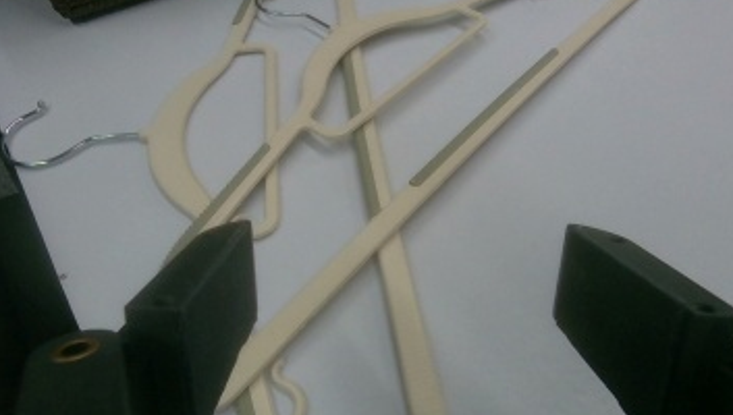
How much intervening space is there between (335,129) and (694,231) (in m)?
0.188

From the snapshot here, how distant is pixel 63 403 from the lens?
5.3 cm

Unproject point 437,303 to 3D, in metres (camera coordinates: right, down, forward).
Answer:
(0.031, 0.042, 0.195)

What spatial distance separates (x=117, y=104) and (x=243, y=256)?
0.746 feet

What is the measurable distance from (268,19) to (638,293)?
1.020 feet

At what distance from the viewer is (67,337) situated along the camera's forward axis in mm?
66

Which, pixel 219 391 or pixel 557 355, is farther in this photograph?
pixel 557 355

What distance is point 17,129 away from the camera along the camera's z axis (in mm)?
256

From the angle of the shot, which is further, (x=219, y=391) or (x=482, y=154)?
(x=482, y=154)

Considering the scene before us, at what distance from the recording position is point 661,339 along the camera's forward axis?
0.070 meters

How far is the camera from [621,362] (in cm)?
7.9

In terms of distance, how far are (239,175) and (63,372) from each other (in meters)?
0.180

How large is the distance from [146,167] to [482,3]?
0.259m

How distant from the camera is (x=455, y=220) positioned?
0.220m

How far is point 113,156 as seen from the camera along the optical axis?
244 mm

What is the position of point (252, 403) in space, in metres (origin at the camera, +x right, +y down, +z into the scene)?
(-0.042, 0.072, 0.164)

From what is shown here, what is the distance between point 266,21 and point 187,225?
17.5 centimetres

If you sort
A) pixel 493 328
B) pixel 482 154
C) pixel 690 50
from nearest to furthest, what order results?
pixel 493 328 → pixel 482 154 → pixel 690 50

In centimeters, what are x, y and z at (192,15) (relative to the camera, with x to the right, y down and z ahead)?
(-12.5, -13.8, 32.5)

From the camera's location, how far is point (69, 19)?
1.054ft

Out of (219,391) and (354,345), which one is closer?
(219,391)

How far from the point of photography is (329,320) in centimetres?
18.9

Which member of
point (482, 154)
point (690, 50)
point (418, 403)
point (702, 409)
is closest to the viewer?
point (702, 409)
